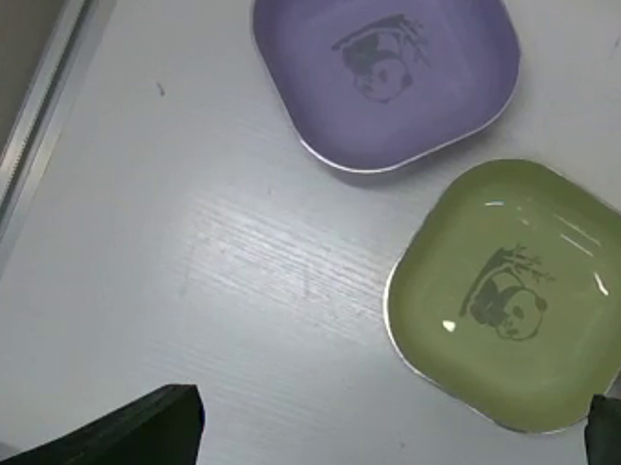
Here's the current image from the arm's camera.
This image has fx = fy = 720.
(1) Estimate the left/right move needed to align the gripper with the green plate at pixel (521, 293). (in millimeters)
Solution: 68 mm right
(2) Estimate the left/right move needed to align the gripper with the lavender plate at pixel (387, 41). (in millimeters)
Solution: 16 mm left
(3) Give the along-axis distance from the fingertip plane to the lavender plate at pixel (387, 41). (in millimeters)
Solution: ~343 mm
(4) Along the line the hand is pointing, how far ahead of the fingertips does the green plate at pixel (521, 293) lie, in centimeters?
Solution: ~22.0 cm
